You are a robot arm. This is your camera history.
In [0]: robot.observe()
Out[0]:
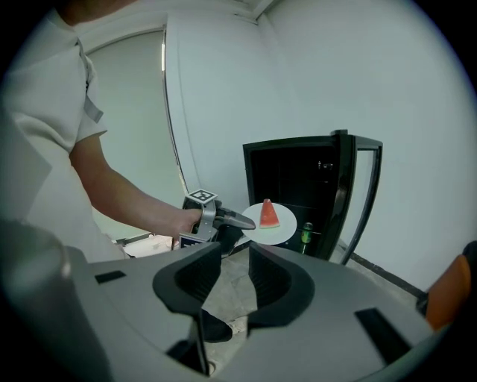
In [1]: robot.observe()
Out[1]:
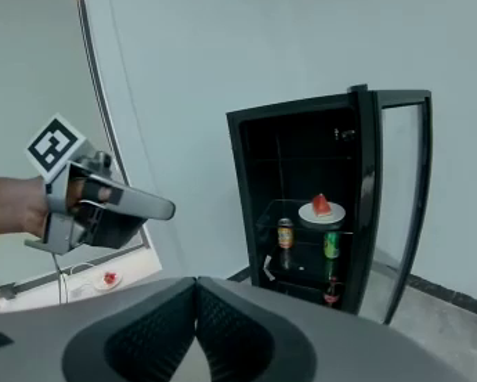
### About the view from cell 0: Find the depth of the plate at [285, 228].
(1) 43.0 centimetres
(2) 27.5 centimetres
2

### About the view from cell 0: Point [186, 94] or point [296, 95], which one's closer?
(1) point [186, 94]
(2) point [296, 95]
1

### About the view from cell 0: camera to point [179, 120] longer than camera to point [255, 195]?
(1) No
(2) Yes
2

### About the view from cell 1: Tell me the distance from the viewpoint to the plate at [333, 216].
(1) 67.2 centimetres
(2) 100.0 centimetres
1

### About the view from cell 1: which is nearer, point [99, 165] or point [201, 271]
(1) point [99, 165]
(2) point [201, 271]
1

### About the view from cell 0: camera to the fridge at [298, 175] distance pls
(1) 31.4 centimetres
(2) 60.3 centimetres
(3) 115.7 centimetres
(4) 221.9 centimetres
2

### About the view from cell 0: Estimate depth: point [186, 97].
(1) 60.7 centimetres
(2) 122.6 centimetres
1

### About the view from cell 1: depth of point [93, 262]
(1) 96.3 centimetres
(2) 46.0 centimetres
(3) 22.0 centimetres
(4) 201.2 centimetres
1

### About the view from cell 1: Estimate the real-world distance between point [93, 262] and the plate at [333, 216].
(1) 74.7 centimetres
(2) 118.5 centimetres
2

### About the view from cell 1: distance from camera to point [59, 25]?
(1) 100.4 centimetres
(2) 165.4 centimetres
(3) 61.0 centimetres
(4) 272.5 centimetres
3

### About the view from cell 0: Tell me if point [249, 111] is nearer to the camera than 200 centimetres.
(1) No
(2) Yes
2

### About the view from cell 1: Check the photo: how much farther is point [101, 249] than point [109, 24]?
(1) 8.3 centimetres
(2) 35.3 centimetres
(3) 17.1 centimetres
2

